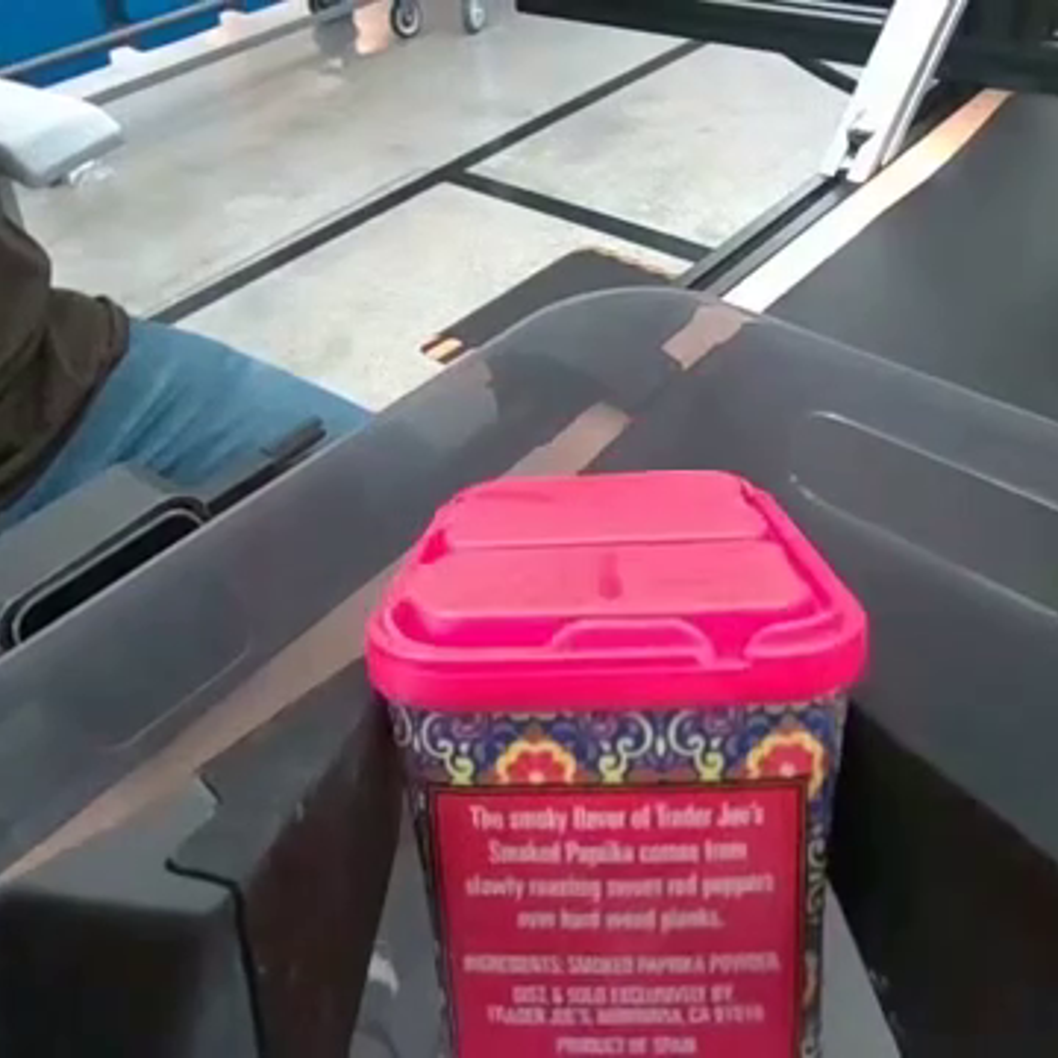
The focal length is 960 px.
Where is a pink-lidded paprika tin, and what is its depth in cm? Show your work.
Pixel: (618, 621)
Opposite edges: (407, 765), (836, 765)
Size in pixels = 836 − 407 = 429 px
Actual size ≈ 3.6 cm
Depth = focal length × actual size ÷ size in pixels = 960 × 3.6 ÷ 429 = 8.1 cm
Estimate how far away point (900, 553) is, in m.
0.158
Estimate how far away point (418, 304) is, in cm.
175.8
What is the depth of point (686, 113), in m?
2.299
